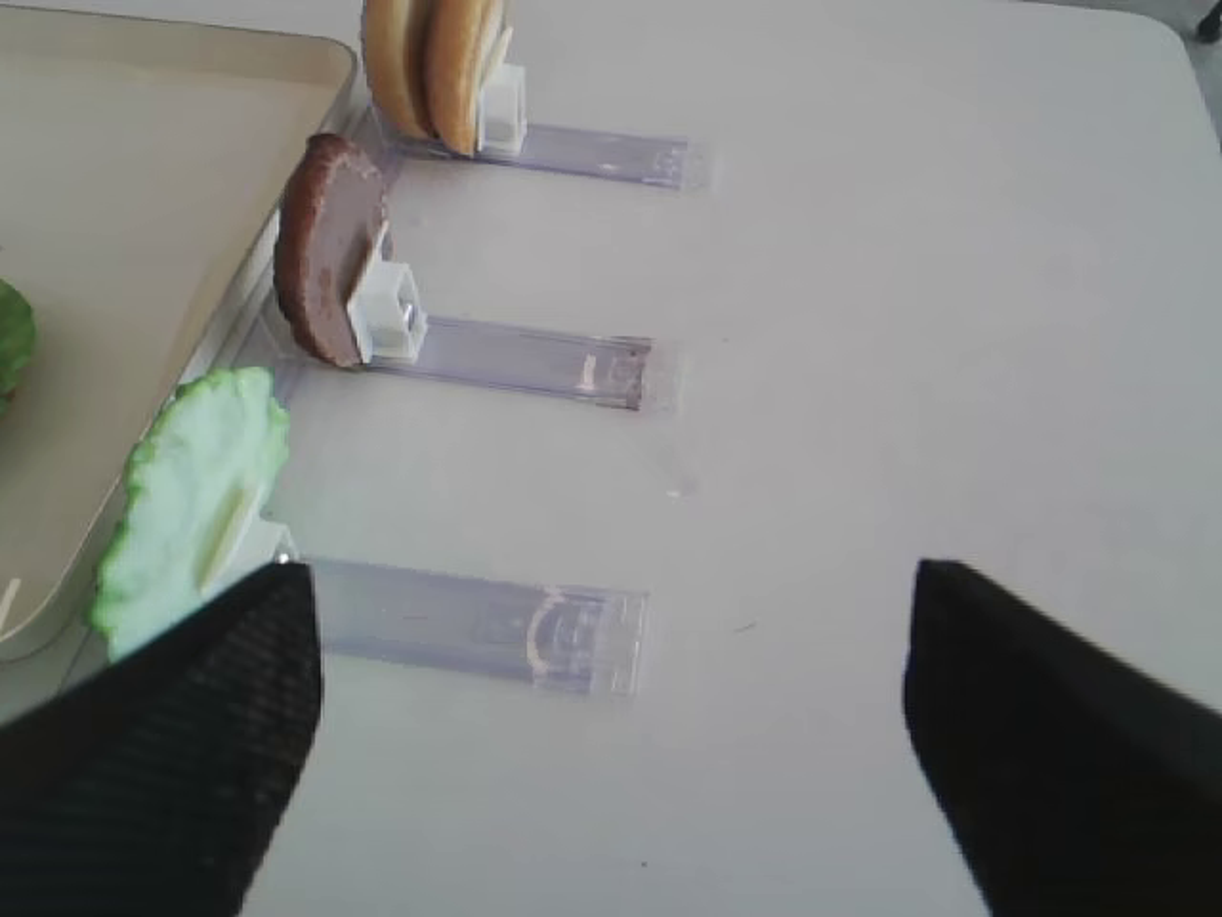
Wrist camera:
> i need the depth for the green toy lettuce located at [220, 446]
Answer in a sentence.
The green toy lettuce located at [220, 446] appears at a camera distance of 28.9 centimeters.
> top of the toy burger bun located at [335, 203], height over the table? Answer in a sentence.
Measured up from the table, the highest point of the toy burger bun located at [335, 203] is at 9.7 centimeters.
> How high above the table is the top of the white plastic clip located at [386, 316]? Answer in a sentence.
The top of the white plastic clip located at [386, 316] is 4.5 centimeters above the table.
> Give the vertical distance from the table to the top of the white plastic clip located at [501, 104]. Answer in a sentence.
Measured up from the table, the highest point of the white plastic clip located at [501, 104] is at 5.0 centimeters.
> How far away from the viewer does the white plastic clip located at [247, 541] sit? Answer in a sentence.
The estimated depth of the white plastic clip located at [247, 541] from the camera is 30.7 centimeters.
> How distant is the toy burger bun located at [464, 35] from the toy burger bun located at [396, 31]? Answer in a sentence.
Between the toy burger bun located at [396, 31] and the toy burger bun located at [464, 35], the distance is 3.2 centimeters.
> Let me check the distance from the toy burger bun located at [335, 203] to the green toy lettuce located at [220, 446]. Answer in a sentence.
The segment joining the toy burger bun located at [335, 203] and the green toy lettuce located at [220, 446] has a length of 11.1 centimeters.
